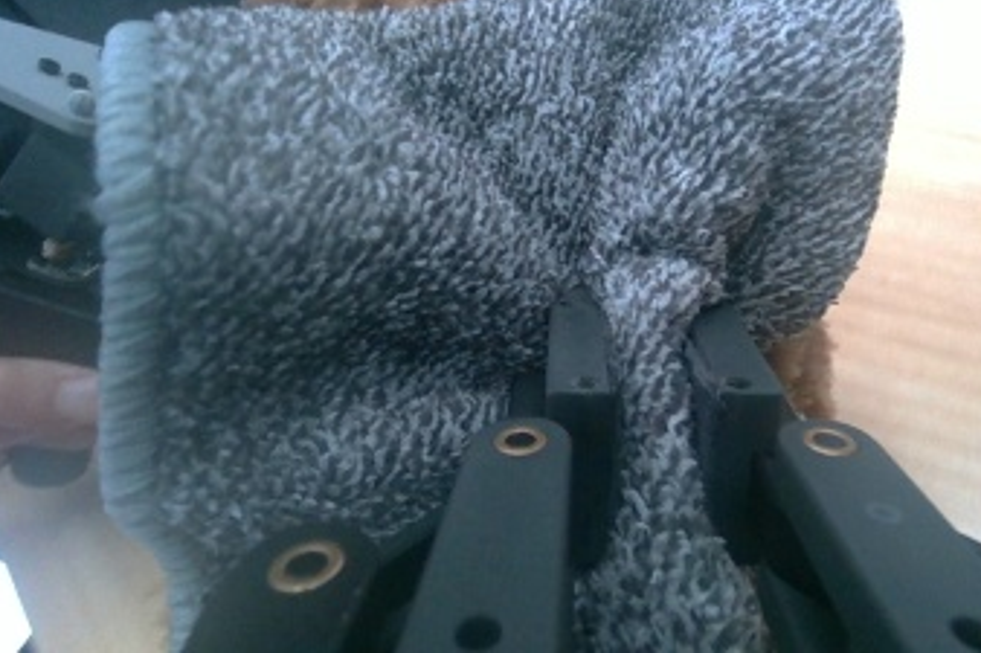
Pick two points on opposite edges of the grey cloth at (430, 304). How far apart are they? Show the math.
True size ≈ 11.0 cm
Edge pixels: (103, 304), (828, 304)
Size in pixels = 828 - 103 = 725 px
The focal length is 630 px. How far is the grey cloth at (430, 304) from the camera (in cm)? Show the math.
Depth = focal length * true size / size in pixels = 630 * 11.0 / 725 = 9.6 cm
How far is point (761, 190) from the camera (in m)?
0.096
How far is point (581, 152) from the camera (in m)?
0.102
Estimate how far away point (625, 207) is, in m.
0.096
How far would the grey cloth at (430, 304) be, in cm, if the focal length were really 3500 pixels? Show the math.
Depth = focal length * true size / size in pixels = 3500 * 11.0 / 725 = 53.1 cm
